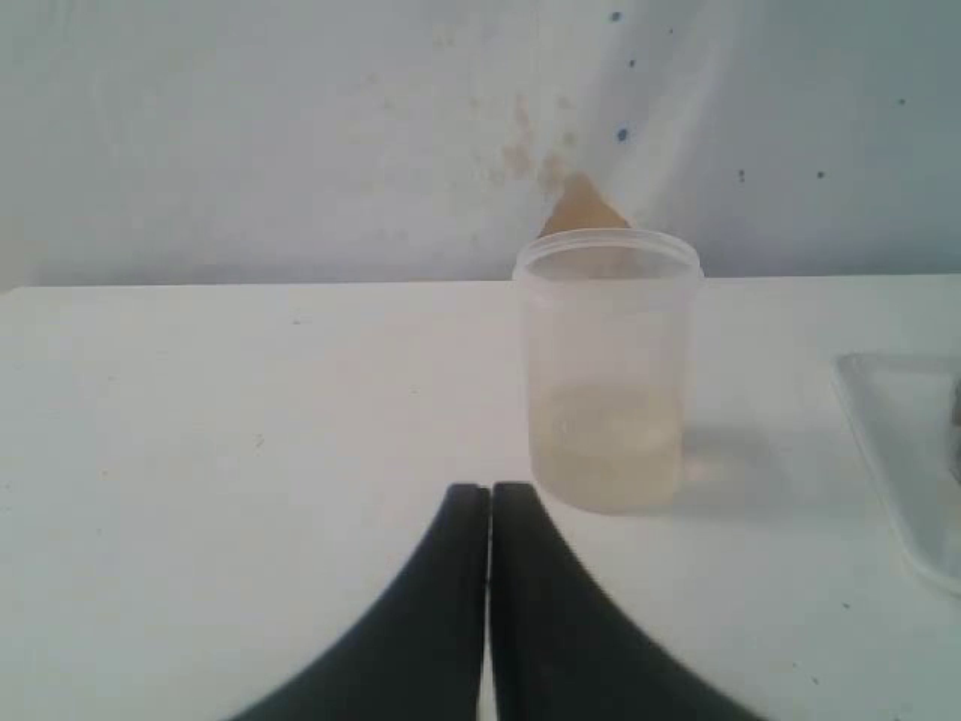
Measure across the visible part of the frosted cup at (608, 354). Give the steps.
Physical size ≈ 15.9 cm
Edge pixels: (608, 230), (608, 511)
Apparent size = 511 - 230 = 281 px
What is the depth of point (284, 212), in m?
0.776
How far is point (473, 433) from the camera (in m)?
0.494
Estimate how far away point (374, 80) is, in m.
0.710
